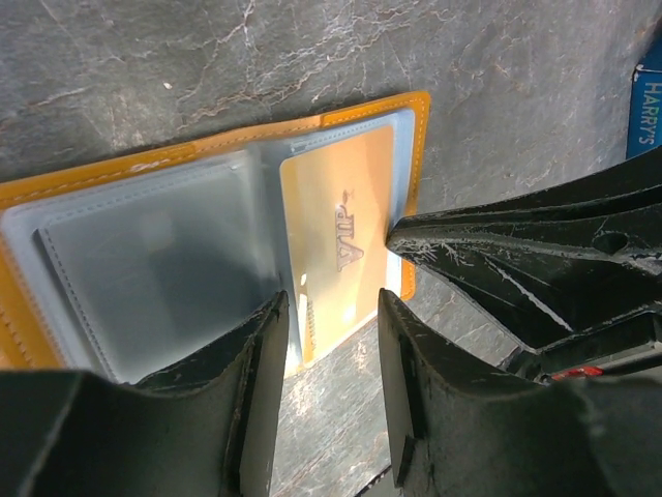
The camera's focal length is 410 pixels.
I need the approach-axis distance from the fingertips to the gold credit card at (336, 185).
about 3.4 cm
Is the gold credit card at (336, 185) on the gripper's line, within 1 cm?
nope
